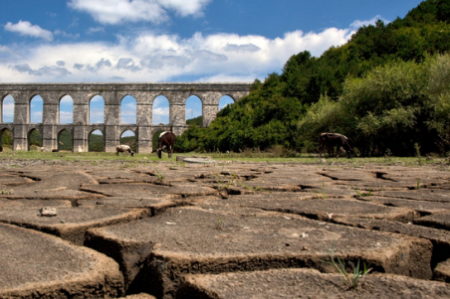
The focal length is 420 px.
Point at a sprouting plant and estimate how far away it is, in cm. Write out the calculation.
Location: (346, 275)
Edge pixels: (330, 260), (361, 278)
Size in pixels = sqrt((361 - 330)^2 + (278 - 260)^2) = 36 px
True size: about 5.6 cm
Depth = focal length * true size / size in pixels = 420 * 5.6 / 36 = 65.3 cm
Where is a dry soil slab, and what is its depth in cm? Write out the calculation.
Location: (243, 248)
Edge pixels: (88, 245), (428, 248)
Size in pixels = sqrt((428 - 88)^2 + (248 - 245)^2) = 340 px
True size: about 59.3 cm
Depth = focal length * true size / size in pixels = 420 * 59.3 / 340 = 73.3 cm
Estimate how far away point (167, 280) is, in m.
0.660
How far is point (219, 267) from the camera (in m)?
0.678
